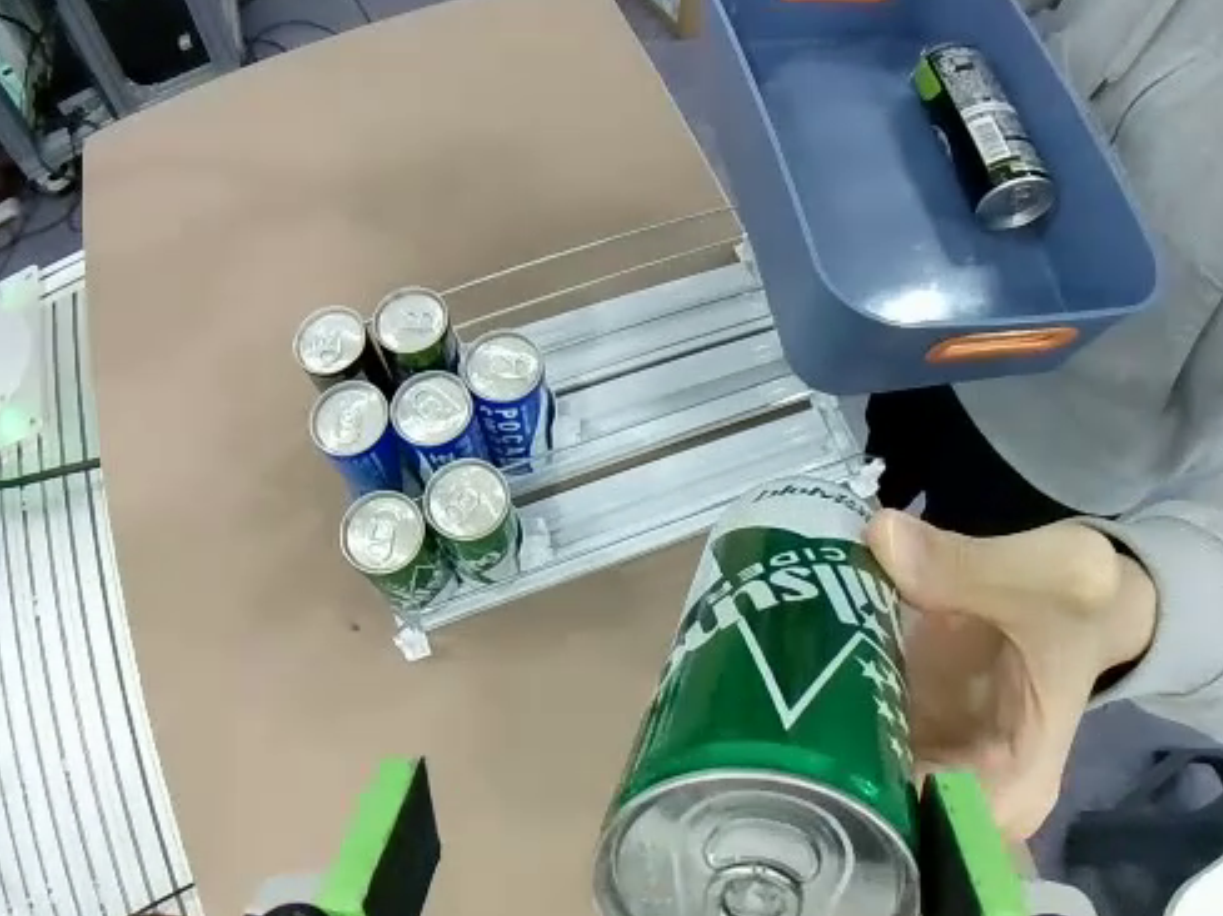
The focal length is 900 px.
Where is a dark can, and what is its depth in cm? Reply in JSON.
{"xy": [996, 161], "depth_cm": 45.0}
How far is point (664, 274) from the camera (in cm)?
74.0
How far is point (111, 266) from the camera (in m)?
0.725
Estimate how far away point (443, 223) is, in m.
0.748
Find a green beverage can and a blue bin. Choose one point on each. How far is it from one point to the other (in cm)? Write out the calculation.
Green beverage can: at (473, 519), depth ≈ 52.3 cm
Blue bin: at (891, 289), depth ≈ 47.8 cm
Offset in the image plane ≈ 27.0 cm
Depth offset = 52.3 - 47.8 = 4.5 cm
Total distance = √(offset in the image plane² + depth offset²) = √(27.0² + 4.5²) = 27.4 cm
